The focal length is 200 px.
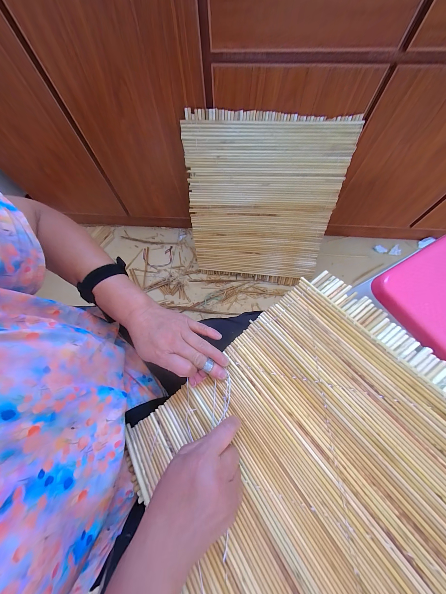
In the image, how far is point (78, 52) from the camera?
41.0cm

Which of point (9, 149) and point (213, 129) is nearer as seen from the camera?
point (213, 129)

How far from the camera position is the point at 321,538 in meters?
0.197

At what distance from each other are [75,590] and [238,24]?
3.152 feet

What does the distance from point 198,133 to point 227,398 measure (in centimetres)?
62.4

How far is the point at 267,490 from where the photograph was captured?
0.222 m

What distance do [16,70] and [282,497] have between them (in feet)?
3.047

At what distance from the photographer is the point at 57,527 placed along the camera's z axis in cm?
17.4

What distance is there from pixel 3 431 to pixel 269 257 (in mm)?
739

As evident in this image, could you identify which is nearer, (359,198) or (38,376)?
(38,376)

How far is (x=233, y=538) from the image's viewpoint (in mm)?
213

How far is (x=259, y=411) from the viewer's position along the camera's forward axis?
25.4 centimetres

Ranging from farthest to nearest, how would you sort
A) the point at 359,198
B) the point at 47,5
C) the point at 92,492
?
the point at 359,198
the point at 47,5
the point at 92,492

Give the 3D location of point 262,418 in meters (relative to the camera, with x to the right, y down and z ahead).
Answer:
(0.050, 0.154, 0.249)

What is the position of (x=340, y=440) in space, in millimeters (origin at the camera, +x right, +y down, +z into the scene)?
(132, 161, 222)

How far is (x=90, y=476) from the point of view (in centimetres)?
21.1

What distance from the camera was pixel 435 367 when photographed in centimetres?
22.8

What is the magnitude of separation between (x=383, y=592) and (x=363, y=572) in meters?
0.017

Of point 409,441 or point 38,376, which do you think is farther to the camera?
point 409,441

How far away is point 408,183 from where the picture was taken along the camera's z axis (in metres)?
0.657

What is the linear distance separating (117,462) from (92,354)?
0.131m

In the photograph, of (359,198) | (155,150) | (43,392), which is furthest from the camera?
(359,198)

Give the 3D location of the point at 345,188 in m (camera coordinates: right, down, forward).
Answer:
(0.425, -0.380, 0.688)
